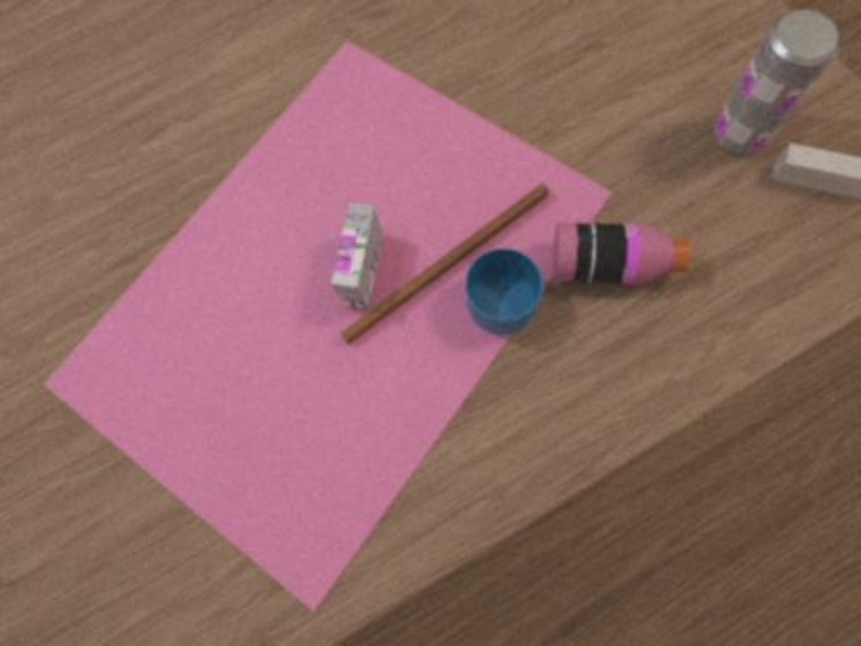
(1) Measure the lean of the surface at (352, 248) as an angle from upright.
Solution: 90°
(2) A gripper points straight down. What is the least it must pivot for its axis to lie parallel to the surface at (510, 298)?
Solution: 90°
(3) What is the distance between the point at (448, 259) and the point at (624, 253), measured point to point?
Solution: 15 centimetres
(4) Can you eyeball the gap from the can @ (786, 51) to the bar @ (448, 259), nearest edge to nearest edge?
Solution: 17 centimetres
